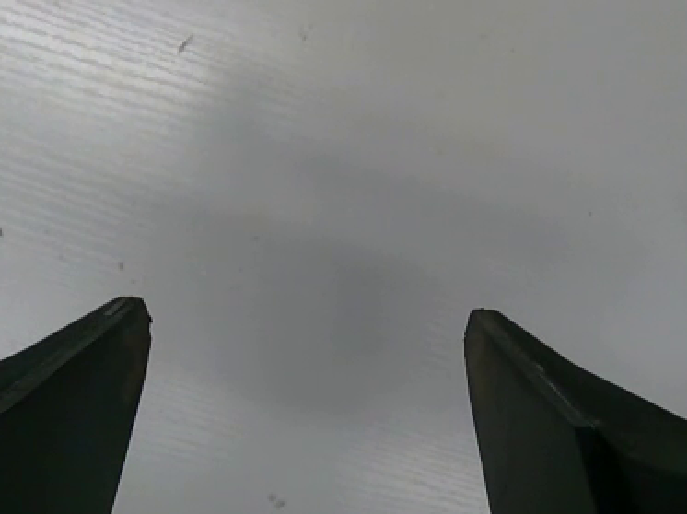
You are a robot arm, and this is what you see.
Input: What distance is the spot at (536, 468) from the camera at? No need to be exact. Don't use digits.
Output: Ninety-eight millimetres
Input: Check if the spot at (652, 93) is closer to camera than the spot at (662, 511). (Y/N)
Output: N
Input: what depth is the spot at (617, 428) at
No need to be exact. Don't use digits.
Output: Eighty-four millimetres
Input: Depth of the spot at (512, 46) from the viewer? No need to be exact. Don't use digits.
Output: Three hundred eighteen millimetres
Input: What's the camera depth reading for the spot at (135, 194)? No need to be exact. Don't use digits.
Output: Three hundred five millimetres
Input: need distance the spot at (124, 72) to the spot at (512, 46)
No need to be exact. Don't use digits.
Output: One hundred sixty-eight millimetres
